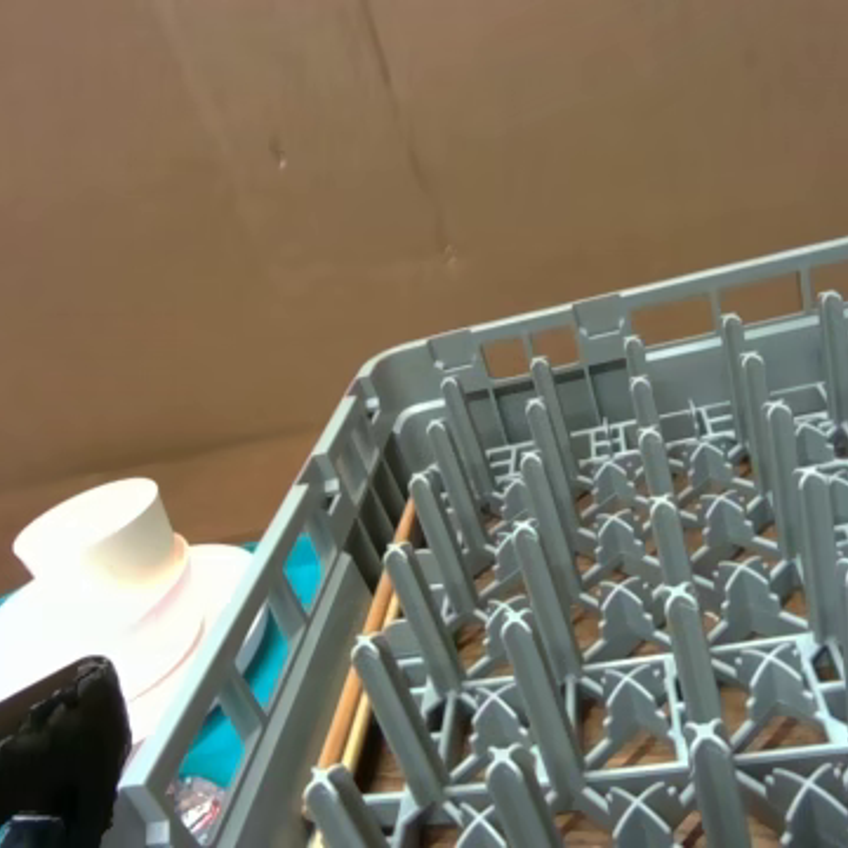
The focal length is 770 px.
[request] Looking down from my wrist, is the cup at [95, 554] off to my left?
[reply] Yes
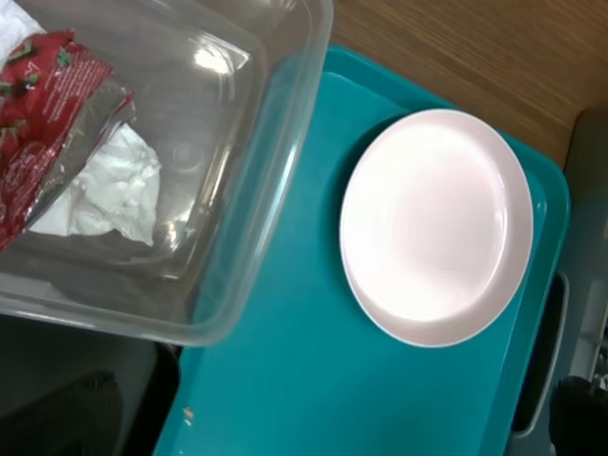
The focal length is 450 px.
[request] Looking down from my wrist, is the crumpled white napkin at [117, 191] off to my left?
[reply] Yes
